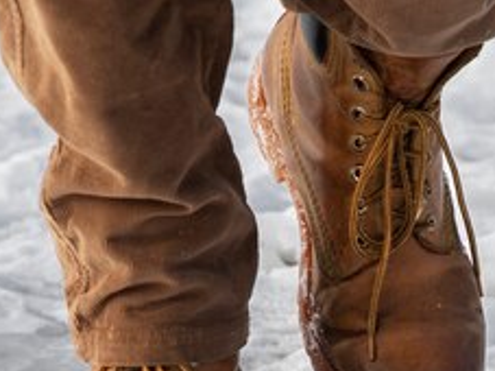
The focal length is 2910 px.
Q1. Estimate the distance that separates the brown leather boot at (x=376, y=236) and the pant leg hem at (x=389, y=31). Give it in meters.
A1. 0.16 m or so.

